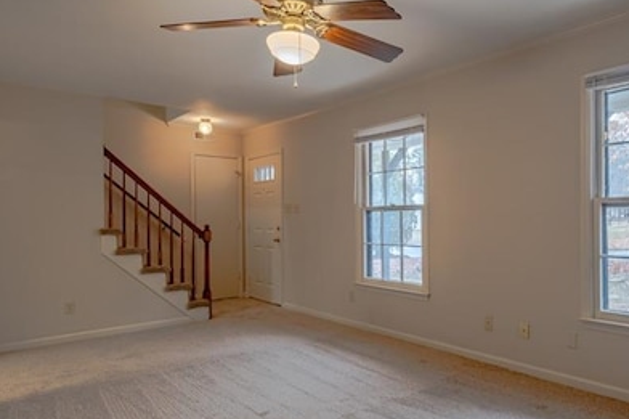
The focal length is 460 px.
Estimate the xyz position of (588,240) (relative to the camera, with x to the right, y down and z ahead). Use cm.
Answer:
(185, 21, 288)

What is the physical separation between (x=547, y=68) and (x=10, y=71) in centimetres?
441

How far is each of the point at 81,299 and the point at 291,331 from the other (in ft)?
6.93

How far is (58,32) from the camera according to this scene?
11.3ft

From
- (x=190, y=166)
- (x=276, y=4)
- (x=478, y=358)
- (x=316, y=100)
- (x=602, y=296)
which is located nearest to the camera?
(x=276, y=4)

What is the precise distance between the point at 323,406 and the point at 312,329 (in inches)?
78.2

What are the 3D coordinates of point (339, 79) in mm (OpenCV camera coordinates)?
(256, -1188, 4299)

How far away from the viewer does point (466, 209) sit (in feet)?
12.3

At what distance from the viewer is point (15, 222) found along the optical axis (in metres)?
4.76

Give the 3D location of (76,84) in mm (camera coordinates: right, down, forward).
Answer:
(-2166, -1154, 4730)

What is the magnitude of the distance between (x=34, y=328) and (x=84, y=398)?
1.87 m

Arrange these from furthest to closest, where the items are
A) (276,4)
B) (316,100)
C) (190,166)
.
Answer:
(190,166)
(316,100)
(276,4)

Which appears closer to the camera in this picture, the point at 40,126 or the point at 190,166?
the point at 40,126

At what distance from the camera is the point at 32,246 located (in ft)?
15.8

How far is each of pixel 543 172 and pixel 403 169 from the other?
1542 mm

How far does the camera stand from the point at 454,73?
3848 millimetres

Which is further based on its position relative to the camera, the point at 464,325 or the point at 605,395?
the point at 464,325

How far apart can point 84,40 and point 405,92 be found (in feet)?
8.48

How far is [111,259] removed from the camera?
204 inches

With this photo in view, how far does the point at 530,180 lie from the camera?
3.24 metres

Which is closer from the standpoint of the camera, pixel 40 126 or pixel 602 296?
pixel 602 296

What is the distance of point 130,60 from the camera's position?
13.0 feet

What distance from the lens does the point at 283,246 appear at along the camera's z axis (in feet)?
20.2
